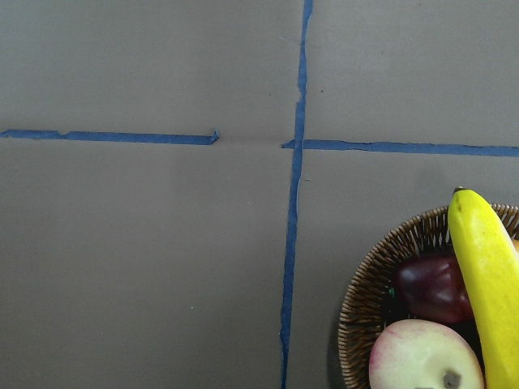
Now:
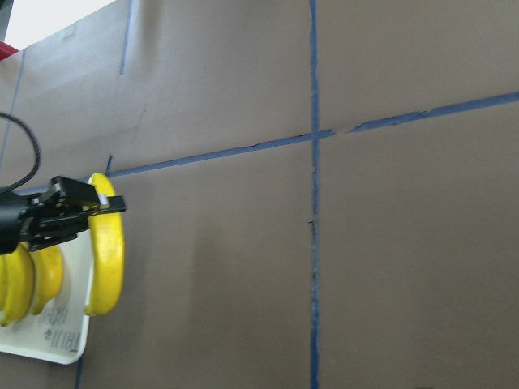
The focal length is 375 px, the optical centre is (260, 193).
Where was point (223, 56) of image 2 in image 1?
out of view
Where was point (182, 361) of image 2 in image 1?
out of view
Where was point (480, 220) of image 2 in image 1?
[80, 247]
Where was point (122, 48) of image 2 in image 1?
out of view
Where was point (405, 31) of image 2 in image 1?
[66, 42]
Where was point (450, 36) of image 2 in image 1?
[100, 61]
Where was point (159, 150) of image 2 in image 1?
out of view
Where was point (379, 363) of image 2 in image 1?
out of view
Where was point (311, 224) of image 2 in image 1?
out of view
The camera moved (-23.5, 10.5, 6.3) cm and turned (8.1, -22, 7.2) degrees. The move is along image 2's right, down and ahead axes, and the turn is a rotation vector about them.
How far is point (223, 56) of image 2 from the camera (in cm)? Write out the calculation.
Same point in image 1: out of view, so can't triangulate
Depth ~ 59.9 cm
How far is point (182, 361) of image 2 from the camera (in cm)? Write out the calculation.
Same point in image 1: out of view, so can't triangulate
Depth ~ 50.3 cm
